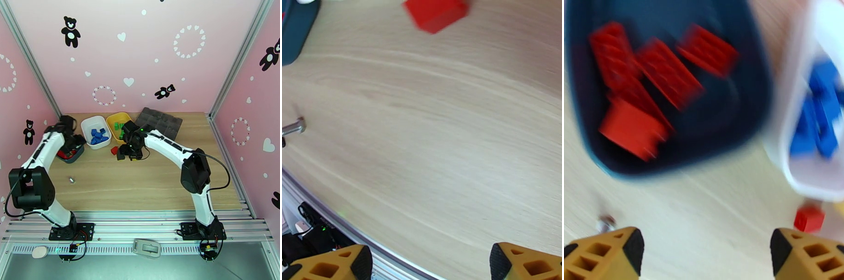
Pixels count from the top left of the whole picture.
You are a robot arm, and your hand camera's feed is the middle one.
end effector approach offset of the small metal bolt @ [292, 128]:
0.22 m
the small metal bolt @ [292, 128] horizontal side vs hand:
Left
